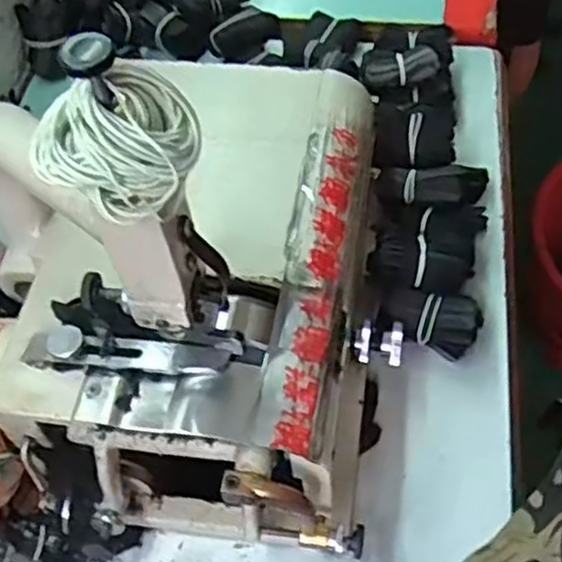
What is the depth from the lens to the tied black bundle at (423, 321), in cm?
61.9
